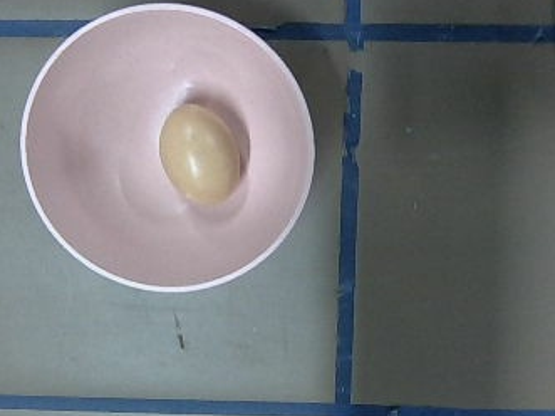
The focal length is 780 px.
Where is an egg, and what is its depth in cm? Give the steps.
Pixel: (197, 143)
Edges: (199, 106), (199, 202)
Size in pixels = 202 − 106 = 96 px
Actual size ≈ 5.3 cm
Depth = focal length × actual size / size in pixels = 780 × 5.3 / 96 = 43.1 cm
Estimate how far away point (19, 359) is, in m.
0.495
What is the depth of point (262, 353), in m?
0.487
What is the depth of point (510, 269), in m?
0.470
